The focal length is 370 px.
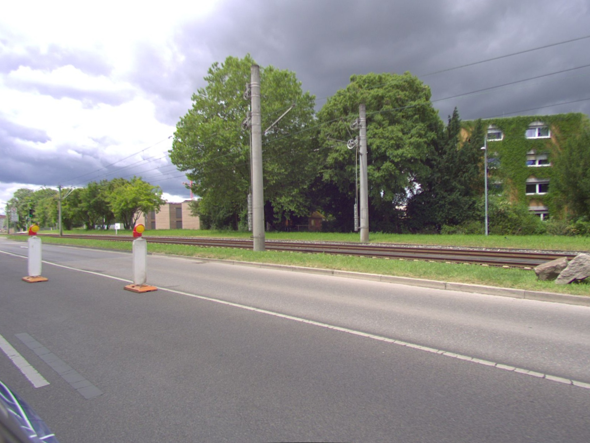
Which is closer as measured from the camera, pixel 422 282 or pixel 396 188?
pixel 422 282

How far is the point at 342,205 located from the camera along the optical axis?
3798 cm

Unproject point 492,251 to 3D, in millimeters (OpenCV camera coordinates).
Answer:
(8668, 1262, 15823)

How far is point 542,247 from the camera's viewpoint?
15.3 meters

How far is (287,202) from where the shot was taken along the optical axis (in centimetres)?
3434

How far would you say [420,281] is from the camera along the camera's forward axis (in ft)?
27.3

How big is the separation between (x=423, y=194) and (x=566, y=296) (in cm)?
2649

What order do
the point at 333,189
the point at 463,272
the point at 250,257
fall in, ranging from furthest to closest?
the point at 333,189 → the point at 250,257 → the point at 463,272

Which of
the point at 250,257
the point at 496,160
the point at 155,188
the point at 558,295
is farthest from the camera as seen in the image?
the point at 155,188

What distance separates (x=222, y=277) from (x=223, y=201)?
34907 millimetres

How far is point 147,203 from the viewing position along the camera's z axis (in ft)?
171

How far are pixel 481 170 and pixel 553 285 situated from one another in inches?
1065

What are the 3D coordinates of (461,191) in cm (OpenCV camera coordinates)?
(1388, -246, 3004)

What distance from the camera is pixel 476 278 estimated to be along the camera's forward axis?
25.5ft

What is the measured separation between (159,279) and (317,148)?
30.3 m

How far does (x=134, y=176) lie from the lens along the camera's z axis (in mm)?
60315

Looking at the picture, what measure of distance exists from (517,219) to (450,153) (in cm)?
705

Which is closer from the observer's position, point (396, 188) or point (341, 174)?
point (396, 188)

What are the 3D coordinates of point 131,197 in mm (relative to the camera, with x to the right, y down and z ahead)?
(-22609, -3204, 51789)

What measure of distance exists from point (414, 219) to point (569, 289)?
88.1ft

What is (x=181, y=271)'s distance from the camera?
1173cm

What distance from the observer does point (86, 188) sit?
6703 centimetres

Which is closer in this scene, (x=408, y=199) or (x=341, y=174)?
(x=341, y=174)
